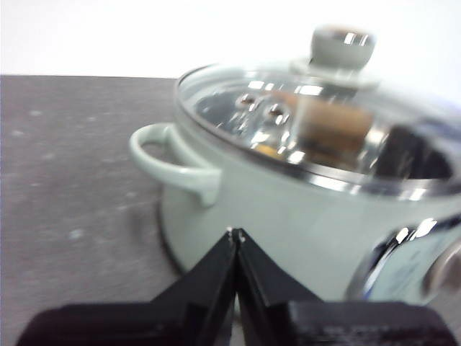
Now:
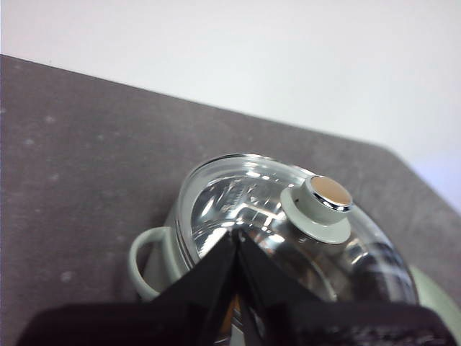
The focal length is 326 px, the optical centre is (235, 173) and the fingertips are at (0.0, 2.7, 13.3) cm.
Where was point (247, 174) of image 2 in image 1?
[250, 87]
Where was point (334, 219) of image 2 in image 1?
[362, 58]
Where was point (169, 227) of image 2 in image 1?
[172, 123]
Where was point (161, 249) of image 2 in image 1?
[170, 147]
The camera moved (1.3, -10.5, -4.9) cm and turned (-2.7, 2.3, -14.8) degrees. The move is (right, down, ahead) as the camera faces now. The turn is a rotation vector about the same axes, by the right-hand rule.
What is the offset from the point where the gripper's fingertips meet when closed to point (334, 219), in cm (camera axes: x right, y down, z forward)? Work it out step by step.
In image 1: (362, 58)
Lens distortion: small
Without the rotation = (362, 58) rotated by (2.7, -2.3, 14.8) degrees = (376, 78)
Parallax in y = 78 − 219 = -141 px
Pixels from centre = 78 − 173 = -95 px
Depth = (focal length × move down − pixels from centre × move ahead) ÷ parallax = (326 × (-10.5) − (-95) × (-4.9)) ÷ (-141) = (-3423 − 465.5) ÷ (-141) = -3888.5 ÷ (-141) = 27.6 cm
Right of the camera = (x − centre x) × depth ÷ focal length = (334 − 235) × 27.6 ÷ 326 = 8.4 cm
Down from the camera = (y − centre y) × depth ÷ focal length = (219 − 173) × 27.6 ÷ 326 = 3.9 cm
Offset = (right, down, depth) − fingertips = (8.4, 3.9, 27.6) − (0.0, 2.7, 13.3) = (8.4, 1.2, 14.3) cm
Between the fingers? no
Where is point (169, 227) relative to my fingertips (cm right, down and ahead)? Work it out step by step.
In image 1: (172, 123)
Lens distortion: small
Without the rotation = (172, 123) rotated by (2.7, -2.3, 14.8) degrees = (175, 90)
Parallax in y = 90 − 227 = -137 px
Pixels from centre = 90 − 173 = -83 px
Depth = (focal length × move down − pixels from centre × move ahead) ÷ parallax = (326 × (-10.5) − (-83) × (-4.9)) ÷ (-137) = (-3423 − 406.7) ÷ (-137) = -3829.7 ÷ (-137) = 28.0 cm
Right of the camera = (x − centre x) × depth ÷ focal length = (169 − 235) × 28.0 ÷ 326 = -5.7 cm
Down from the camera = (y − centre y) × depth ÷ focal length = (227 − 173) × 28.0 ÷ 326 = 4.6 cm
Offset = (right, down, depth) − fingertips = (-5.7, 4.6, 28.0) − (0.0, 2.7, 13.3) = (-5.7, 1.9, 14.7) cm
Between the fingers? no
